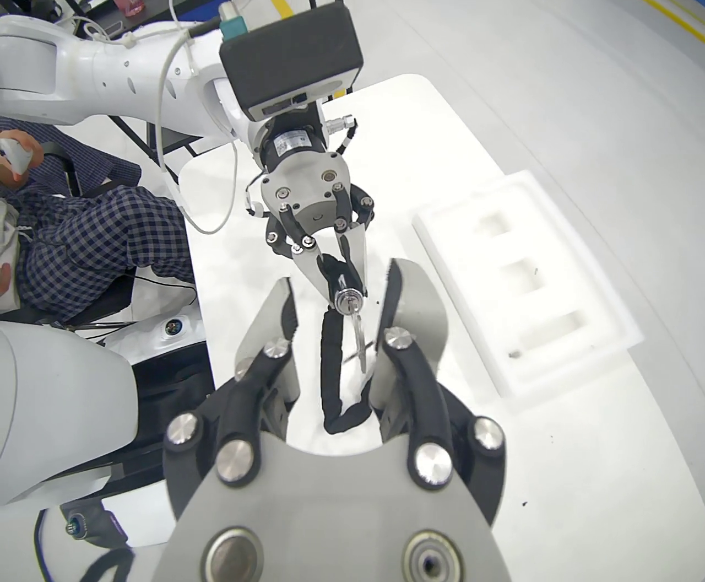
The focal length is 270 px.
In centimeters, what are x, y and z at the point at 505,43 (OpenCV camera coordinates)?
(94.1, -135.4, 139.3)

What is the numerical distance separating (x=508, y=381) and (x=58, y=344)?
575mm

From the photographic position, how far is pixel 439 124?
1.711 feet

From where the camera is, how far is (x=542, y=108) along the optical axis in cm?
121.2

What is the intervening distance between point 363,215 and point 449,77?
5.362 ft

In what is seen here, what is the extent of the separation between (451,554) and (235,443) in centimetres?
5.0

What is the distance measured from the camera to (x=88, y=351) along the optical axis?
34.5cm

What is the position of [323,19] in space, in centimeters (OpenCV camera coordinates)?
(-0.9, -12.4, 11.9)

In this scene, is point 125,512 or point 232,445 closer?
point 232,445

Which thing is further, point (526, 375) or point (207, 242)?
point (207, 242)

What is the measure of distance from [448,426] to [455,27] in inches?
87.10

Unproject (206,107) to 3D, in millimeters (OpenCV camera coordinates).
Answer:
(-144, -182, 270)

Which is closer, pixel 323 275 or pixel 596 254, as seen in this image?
pixel 323 275

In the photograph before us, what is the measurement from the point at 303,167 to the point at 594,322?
43.1 cm

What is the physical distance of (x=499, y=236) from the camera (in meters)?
0.403

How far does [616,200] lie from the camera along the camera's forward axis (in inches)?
39.89

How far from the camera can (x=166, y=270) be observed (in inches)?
26.94

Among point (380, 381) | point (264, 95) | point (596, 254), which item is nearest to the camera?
point (380, 381)

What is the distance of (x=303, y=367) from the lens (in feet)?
1.346

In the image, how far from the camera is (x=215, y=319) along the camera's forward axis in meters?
0.454

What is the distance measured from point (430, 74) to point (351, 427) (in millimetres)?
1731

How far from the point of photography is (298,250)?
20.2 centimetres

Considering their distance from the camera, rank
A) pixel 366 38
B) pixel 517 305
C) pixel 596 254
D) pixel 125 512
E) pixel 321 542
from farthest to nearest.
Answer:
1. pixel 366 38
2. pixel 596 254
3. pixel 125 512
4. pixel 517 305
5. pixel 321 542
